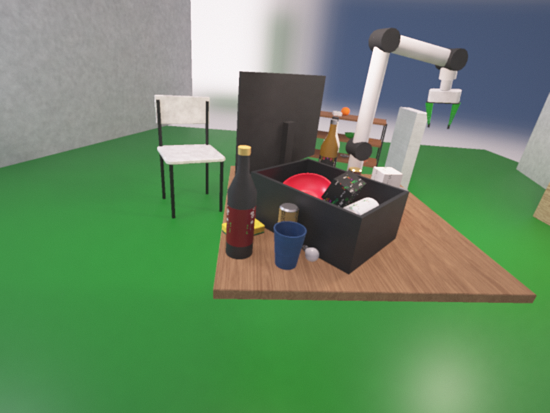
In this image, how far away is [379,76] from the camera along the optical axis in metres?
1.163

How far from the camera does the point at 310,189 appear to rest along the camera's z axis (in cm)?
107.7

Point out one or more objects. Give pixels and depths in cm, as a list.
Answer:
- cup (287, 244): 77.6 cm
- box (343, 189): 86.0 cm
- bottle (240, 209): 78.0 cm
- monitor (278, 116): 120.1 cm

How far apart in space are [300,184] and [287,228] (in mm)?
282

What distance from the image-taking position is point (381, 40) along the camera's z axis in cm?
109.5

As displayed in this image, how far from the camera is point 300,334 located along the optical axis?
4.843ft

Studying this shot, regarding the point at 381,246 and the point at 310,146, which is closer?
the point at 381,246

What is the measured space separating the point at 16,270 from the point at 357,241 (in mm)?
1873

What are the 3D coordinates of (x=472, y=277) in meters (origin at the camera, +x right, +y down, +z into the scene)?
(0.554, 0.199, 0.869)

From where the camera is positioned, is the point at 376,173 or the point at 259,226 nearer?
the point at 259,226

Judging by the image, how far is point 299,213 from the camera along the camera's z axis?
895 millimetres

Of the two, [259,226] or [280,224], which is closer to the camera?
[280,224]

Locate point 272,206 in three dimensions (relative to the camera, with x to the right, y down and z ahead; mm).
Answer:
(-7, -1, 964)

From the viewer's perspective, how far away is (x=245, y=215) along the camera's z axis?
31.09 inches

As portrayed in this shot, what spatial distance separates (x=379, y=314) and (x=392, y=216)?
92.2 cm

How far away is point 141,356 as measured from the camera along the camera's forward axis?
129.2 cm

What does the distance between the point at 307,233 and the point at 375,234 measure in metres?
0.187

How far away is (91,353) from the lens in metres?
1.282
